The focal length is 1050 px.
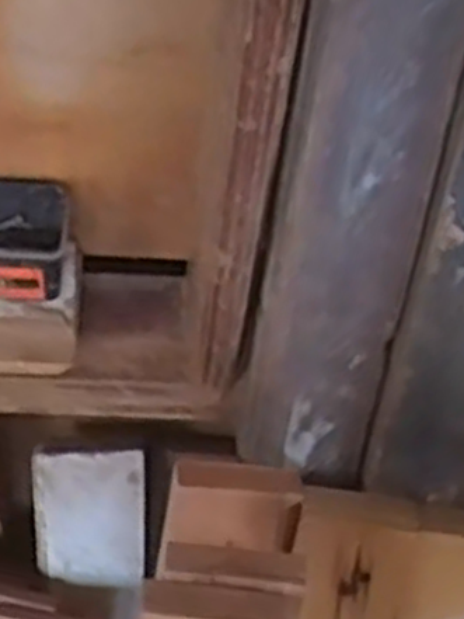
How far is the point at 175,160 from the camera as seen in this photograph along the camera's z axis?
2.741 feet

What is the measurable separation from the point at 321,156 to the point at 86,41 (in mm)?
188

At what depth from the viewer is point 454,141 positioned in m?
0.698

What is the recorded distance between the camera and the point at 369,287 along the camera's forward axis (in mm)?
779

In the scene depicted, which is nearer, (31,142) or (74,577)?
(31,142)

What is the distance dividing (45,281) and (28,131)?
0.115 m

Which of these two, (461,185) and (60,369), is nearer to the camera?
(461,185)

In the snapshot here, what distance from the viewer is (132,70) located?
2.553 ft

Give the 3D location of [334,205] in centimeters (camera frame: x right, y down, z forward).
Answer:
(7.1, -7.1, 74.6)

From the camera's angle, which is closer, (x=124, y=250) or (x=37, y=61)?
(x=37, y=61)

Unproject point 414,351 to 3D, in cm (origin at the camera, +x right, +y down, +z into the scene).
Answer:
(13.8, 3.2, 80.0)

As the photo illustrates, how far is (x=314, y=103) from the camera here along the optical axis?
699 millimetres

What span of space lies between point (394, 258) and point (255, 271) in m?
0.101

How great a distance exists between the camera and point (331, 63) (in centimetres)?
68.1

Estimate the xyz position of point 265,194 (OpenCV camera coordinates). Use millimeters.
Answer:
(23, -77, 726)

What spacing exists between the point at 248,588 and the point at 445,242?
0.930 ft

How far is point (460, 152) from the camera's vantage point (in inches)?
27.57

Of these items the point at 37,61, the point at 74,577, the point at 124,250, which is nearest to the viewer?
the point at 37,61

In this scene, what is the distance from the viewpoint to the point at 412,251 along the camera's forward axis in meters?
0.754

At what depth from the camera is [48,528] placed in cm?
103.7

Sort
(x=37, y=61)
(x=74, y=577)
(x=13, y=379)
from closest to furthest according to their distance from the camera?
(x=37, y=61) → (x=13, y=379) → (x=74, y=577)

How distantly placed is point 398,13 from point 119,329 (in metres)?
0.353

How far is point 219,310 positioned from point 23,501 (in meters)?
0.416
